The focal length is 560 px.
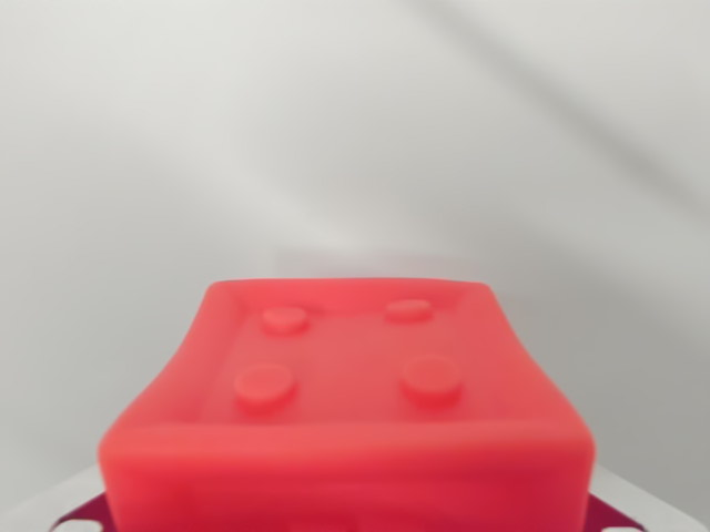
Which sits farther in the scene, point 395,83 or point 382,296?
point 395,83

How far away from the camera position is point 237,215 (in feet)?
0.453

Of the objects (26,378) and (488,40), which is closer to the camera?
(488,40)

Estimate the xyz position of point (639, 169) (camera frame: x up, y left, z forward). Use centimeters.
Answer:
(2.4, -6.6, 13.6)

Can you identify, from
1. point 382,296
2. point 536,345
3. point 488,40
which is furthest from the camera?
point 536,345

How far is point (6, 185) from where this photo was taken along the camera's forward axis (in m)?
0.136

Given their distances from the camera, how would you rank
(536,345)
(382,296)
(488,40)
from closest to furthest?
(382,296) → (488,40) → (536,345)

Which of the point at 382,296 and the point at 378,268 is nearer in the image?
the point at 382,296

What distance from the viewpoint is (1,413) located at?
153mm

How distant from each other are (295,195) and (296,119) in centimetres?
1.8

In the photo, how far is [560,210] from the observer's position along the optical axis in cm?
13.8

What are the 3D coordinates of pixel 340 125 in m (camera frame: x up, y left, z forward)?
(0.034, 0.006, 0.132)

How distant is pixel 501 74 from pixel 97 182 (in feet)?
0.324

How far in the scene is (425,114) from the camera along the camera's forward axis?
0.132 m

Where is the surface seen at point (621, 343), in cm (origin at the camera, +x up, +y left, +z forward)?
(-2.0, -6.8, 14.8)

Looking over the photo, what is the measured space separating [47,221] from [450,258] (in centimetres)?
10.0

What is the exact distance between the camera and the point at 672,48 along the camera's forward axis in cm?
12.8

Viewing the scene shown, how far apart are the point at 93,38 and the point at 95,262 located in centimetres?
5.2

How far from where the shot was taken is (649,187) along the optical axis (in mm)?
137

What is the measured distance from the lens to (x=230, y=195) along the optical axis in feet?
0.448

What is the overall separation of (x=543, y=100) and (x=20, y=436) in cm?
16.2

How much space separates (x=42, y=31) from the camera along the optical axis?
0.126 meters

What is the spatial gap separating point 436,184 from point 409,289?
1.62 inches
